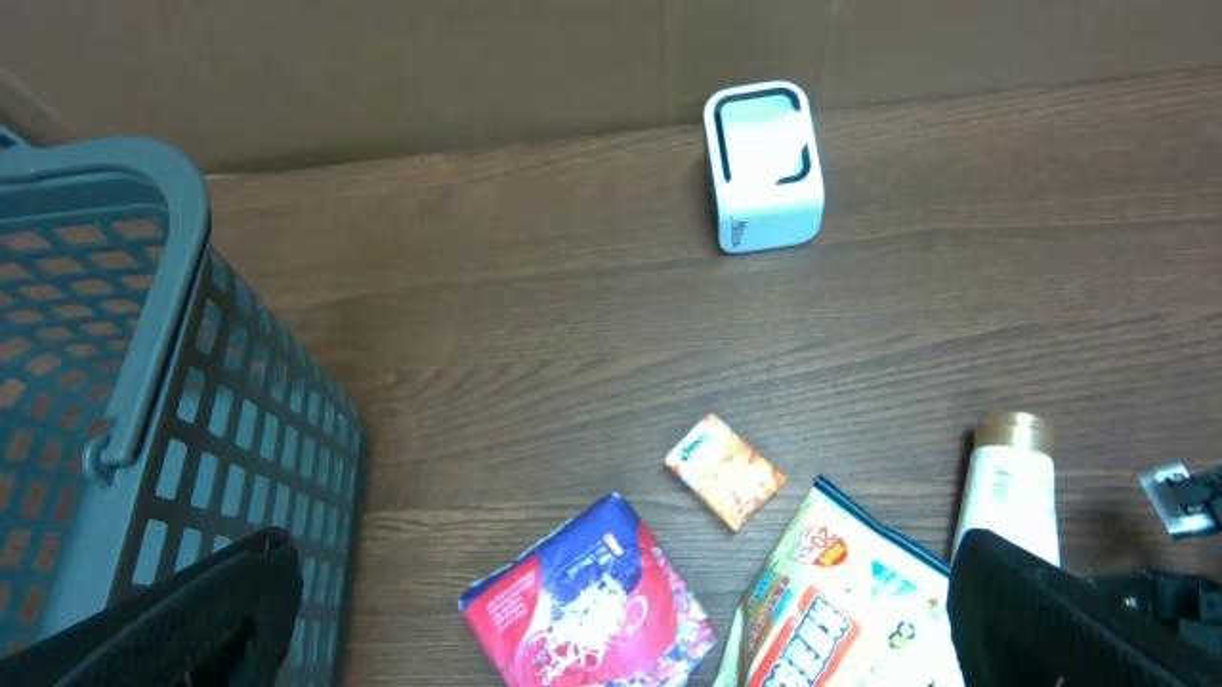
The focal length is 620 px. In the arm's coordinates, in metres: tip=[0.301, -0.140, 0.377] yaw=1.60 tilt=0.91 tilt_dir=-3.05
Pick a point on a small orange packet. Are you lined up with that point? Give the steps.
Small orange packet: at (715, 460)
Where the gripper would land if lowered vertically: (653, 627)
Gap right in the image ≈ 0.047 m
Gap up in the image ≈ 0.115 m
Image right, in the arm's axes = (cos(yaw), sin(yaw)) = (cos(1.60), sin(1.60)) = (-0.029, 1.000)
Image up, in the arm's axes = (-sin(yaw), cos(yaw)) = (-1.000, -0.029)
Move = gap right × image right + gap up × image up = 0.047 × (-0.029, 1.000) + 0.115 × (-1.000, -0.029) = (-0.116, 0.044) m
New position = tip + move = (0.301, -0.140) + (-0.116, 0.044) = (0.185, -0.096) m
Length of the move = √((-0.116)² + 0.044²) = 0.124 m
Lined up (within 0.02 m)? 0.124 ≥ 0.02, so no
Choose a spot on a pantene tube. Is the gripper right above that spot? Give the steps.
Pantene tube: at (1007, 493)
Where the gripper would land if lowered vertically: (653, 627)
Gap right in the image ≈ 0.243 m
Gap up in the image ≈ 0.084 m
Image right, in the arm's axes = (cos(yaw), sin(yaw)) = (cos(1.60), sin(1.60)) = (-0.029, 1.000)
Image up, in the arm's axes = (-sin(yaw), cos(yaw)) = (-1.000, -0.029)
Move = gap right × image right + gap up × image up = 0.243 × (-0.029, 1.000) + 0.084 × (-1.000, -0.029) = (-0.091, 0.241) m
New position = tip + move = (0.301, -0.140) + (-0.091, 0.241) = (0.210, 0.101) m
Length of the move = √((-0.091)² + 0.241²) = 0.258 m
Lined up (within 0.02 m)? 0.258 ≥ 0.02, so no
